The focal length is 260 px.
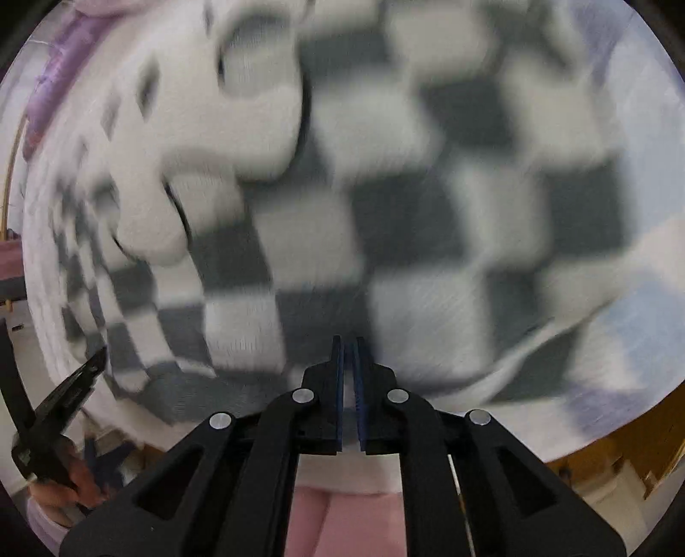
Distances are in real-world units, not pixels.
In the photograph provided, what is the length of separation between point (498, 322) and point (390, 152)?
9.7 centimetres

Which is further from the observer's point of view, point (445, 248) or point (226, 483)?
point (445, 248)

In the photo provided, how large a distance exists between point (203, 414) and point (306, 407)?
0.157m

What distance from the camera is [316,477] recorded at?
0.172 m

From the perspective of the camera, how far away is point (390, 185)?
4.25 inches

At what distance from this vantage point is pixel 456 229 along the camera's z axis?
0.355ft

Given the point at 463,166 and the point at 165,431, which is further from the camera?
the point at 165,431

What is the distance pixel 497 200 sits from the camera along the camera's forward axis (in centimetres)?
10.0

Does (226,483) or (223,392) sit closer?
(226,483)

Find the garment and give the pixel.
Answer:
[223, 128]

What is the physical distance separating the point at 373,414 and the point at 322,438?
19 millimetres

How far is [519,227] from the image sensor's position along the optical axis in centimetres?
10.1

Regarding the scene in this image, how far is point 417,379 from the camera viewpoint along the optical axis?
131 mm

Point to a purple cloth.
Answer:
[64, 69]

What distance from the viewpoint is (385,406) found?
78 millimetres

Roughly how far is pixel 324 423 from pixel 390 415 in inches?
0.83

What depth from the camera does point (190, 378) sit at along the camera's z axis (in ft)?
0.551

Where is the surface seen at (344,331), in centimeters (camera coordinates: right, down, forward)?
(0.1, 2.7, 13.2)

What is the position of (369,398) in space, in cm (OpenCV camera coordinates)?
(1.0, 4.2, 8.5)
